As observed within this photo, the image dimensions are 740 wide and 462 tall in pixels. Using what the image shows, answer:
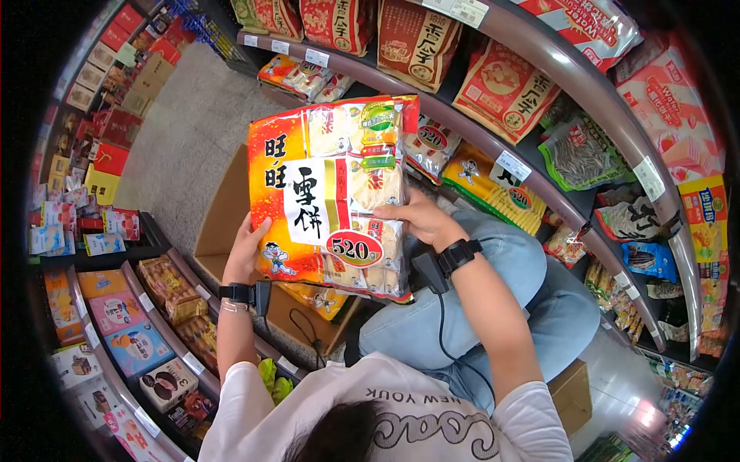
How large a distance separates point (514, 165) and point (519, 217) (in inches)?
12.07

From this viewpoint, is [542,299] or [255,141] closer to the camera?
[255,141]

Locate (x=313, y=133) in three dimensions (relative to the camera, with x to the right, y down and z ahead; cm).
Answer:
(-11.9, -16.0, 35.2)

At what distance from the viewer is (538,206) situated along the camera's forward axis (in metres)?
0.694

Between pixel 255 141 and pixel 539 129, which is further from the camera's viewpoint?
pixel 539 129

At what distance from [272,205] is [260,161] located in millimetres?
88

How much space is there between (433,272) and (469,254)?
0.061 metres

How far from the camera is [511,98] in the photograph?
356mm

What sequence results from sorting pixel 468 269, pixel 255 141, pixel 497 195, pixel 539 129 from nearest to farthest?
pixel 468 269 → pixel 255 141 → pixel 539 129 → pixel 497 195

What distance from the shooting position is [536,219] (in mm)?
692

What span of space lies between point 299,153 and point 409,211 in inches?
8.11

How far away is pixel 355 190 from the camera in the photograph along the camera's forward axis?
0.351 m

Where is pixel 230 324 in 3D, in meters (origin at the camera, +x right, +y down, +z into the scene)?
(-0.271, 0.163, 0.325)

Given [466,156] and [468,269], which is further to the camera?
[466,156]

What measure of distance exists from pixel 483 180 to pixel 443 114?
30.9cm

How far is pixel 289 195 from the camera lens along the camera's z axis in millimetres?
387

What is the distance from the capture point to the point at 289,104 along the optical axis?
87.2 cm

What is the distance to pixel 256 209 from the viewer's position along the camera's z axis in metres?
0.417

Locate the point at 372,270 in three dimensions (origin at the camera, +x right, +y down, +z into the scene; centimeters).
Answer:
(-2.6, 7.1, 42.1)

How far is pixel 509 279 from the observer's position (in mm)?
347

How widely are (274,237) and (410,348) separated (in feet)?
1.091

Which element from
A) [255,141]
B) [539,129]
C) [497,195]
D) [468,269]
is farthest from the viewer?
[497,195]

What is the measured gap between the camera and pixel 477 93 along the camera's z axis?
0.383 m
